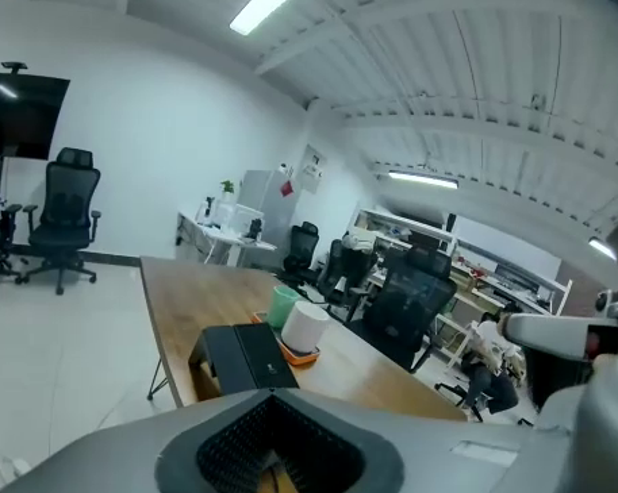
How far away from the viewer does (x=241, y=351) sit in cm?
23.6

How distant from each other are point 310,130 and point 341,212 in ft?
4.62

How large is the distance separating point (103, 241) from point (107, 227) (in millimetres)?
145

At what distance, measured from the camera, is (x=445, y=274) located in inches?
48.46

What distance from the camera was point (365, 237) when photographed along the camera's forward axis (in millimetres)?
1925

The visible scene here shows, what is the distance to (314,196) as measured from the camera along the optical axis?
291.0 cm

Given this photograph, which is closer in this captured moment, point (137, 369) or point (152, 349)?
point (137, 369)

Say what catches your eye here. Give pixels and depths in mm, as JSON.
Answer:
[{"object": "telephone", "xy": [246, 354], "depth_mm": 237}]

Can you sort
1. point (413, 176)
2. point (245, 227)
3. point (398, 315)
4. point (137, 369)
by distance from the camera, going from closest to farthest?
point (137, 369) → point (398, 315) → point (245, 227) → point (413, 176)

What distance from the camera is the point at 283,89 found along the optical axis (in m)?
2.33

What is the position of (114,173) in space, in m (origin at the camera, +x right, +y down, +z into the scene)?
(-1.711, -0.760, 1.328)

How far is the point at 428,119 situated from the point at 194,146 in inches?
98.85

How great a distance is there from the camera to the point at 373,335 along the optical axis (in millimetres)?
1237

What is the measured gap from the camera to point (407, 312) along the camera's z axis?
1.28 m

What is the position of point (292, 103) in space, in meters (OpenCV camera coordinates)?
(-0.140, -1.889, 2.477)

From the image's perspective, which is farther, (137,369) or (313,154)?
(313,154)

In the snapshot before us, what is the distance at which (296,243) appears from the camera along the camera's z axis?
275.7 cm

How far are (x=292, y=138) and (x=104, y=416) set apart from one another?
313.1 centimetres
